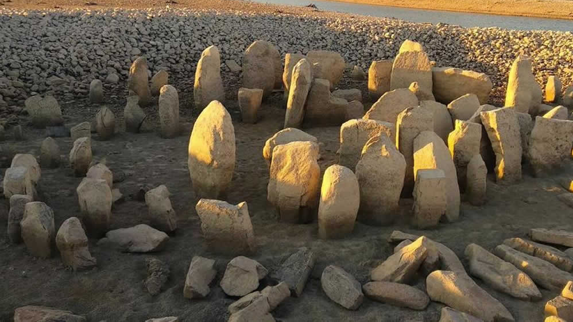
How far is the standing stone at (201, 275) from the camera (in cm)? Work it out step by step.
Edges: (204, 257), (192, 299)
Actual span ≈ 36.0 cm
Span in pixels = √((204 - 192)² + (299 - 257)²) = 44 px
Focal length ≈ 550 px
Depth = focal length × actual span / span in pixels = 550 × 36.0 / 44 = 450.0 cm
